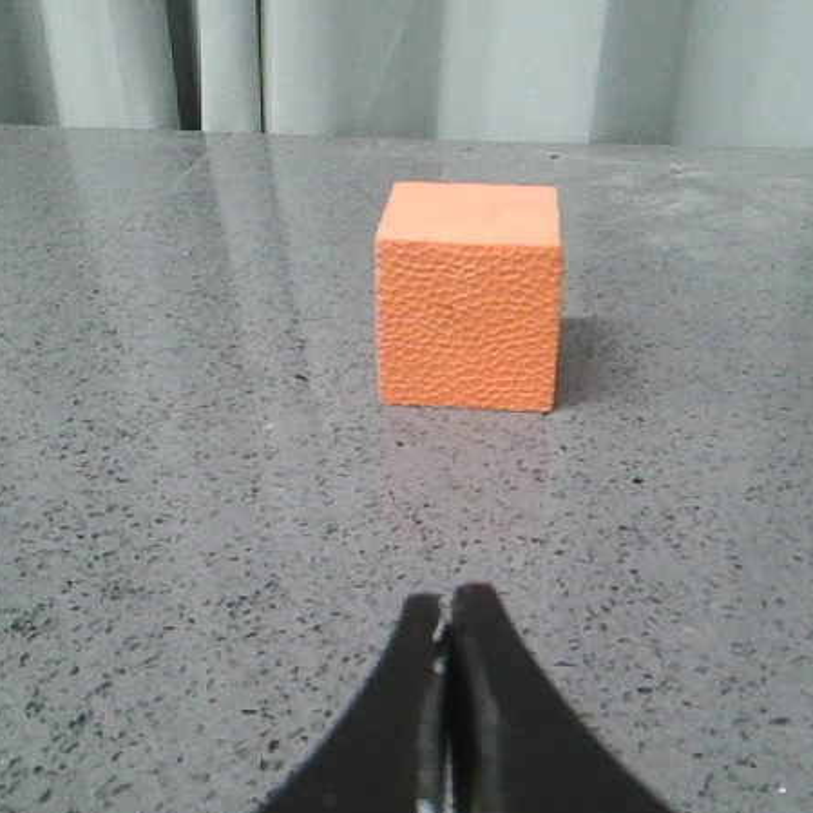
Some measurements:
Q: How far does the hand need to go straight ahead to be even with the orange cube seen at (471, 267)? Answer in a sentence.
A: The approach-axis offset between the TCP and the orange cube seen at (471, 267) is 17.7 cm.
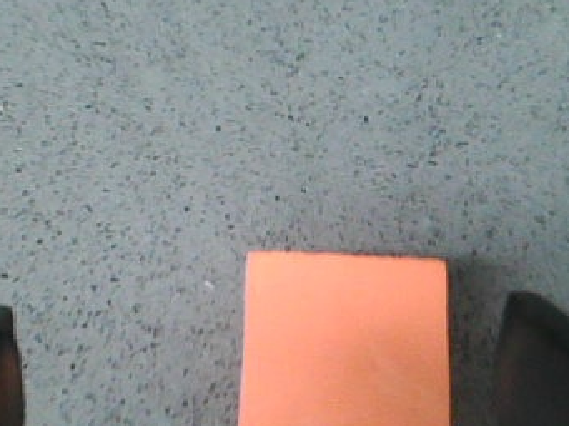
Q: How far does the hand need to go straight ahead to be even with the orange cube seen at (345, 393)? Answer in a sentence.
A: The approach-axis offset between the TCP and the orange cube seen at (345, 393) is 9.0 cm.
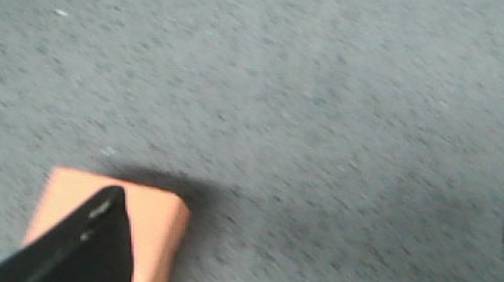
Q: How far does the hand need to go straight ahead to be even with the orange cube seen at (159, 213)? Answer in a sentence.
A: The approach-axis offset between the TCP and the orange cube seen at (159, 213) is 14.2 cm.
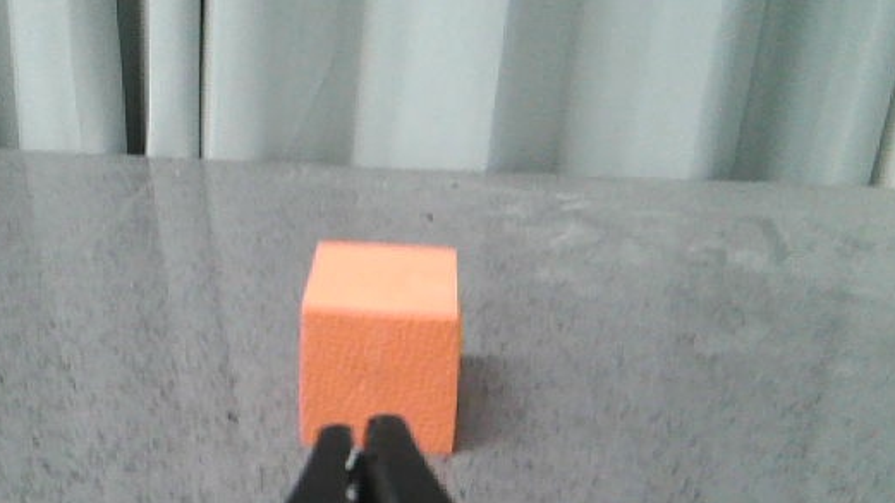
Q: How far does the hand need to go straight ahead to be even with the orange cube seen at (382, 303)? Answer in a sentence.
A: The approach-axis offset between the TCP and the orange cube seen at (382, 303) is 18.5 cm.
